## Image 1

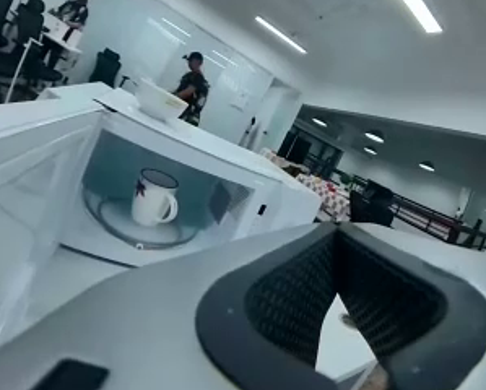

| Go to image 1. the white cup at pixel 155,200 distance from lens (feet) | 1.6 |
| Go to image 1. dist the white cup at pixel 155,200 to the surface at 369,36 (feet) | 15.7 |
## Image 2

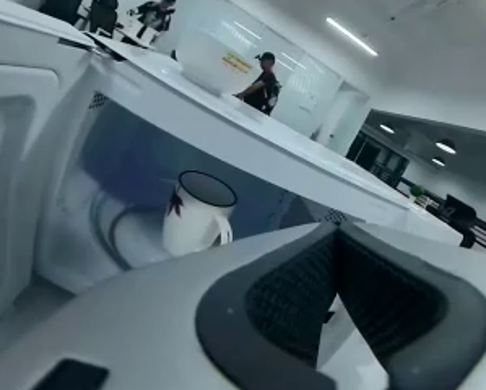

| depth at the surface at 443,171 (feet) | 14.1 |
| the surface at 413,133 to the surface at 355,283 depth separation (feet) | 13.8 |
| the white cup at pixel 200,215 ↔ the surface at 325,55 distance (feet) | 17.7 |
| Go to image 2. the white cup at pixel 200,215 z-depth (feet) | 1.0 |
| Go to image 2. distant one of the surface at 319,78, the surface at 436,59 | surface at 319,78 |
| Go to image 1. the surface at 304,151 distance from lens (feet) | 13.9 |
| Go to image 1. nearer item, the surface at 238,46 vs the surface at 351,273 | surface at 351,273 |
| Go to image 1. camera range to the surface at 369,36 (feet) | 11.3 |
